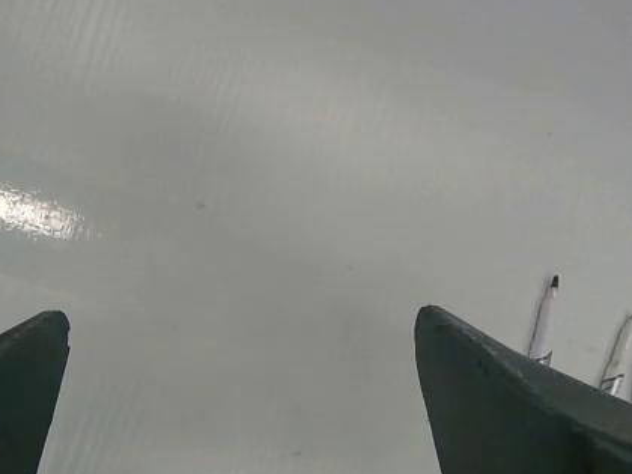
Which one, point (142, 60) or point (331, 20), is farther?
point (331, 20)

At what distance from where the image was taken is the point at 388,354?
0.915 feet

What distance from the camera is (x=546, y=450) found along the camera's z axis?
84mm

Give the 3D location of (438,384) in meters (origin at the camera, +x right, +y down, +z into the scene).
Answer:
(0.027, 0.032, 0.132)

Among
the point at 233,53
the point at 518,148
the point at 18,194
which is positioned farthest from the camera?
the point at 518,148

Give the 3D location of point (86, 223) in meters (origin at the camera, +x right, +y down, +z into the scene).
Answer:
(-0.096, -0.006, 0.238)

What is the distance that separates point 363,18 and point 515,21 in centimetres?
8.5

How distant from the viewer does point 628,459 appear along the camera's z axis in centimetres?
6.6

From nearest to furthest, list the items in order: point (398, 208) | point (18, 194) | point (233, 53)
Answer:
point (18, 194) < point (233, 53) < point (398, 208)

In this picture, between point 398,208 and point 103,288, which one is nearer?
point 103,288

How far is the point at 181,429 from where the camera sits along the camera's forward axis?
0.248m

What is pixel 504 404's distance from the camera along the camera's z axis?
3.84 inches

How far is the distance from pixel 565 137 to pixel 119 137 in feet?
0.739

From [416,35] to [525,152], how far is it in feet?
0.270

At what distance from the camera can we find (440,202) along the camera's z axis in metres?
0.289

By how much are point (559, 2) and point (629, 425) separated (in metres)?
0.291

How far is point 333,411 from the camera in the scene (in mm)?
270

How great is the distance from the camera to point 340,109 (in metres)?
0.274

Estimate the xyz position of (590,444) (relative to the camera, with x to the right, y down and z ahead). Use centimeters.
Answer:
(3.3, 2.5, 7.3)

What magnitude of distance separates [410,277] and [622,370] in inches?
5.08

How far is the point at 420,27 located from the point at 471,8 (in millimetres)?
32

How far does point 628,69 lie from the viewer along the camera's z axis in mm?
328

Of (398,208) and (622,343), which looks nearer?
(398,208)
